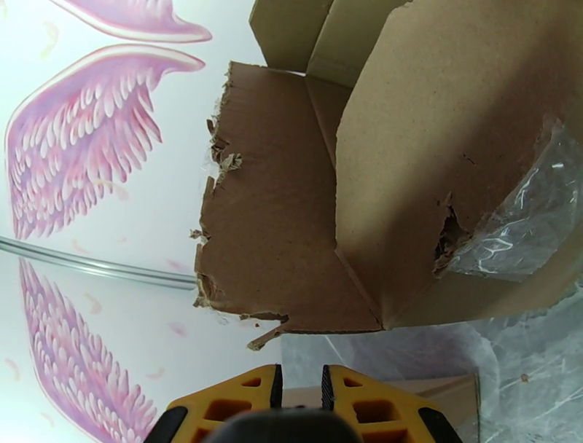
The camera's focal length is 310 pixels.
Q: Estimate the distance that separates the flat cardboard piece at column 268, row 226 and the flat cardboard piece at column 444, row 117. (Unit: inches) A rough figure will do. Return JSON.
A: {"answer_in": 3}
